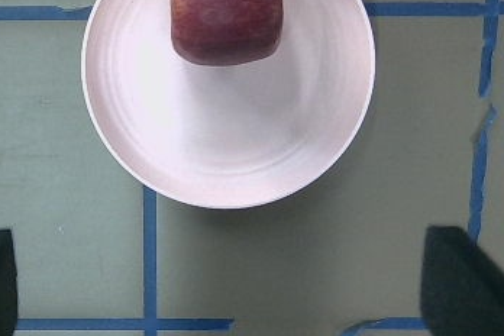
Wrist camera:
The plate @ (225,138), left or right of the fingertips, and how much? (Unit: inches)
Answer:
0.9 right
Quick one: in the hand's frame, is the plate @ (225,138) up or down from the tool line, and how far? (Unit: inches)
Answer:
2.7 down
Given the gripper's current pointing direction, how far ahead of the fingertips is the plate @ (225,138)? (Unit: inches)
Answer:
12.5
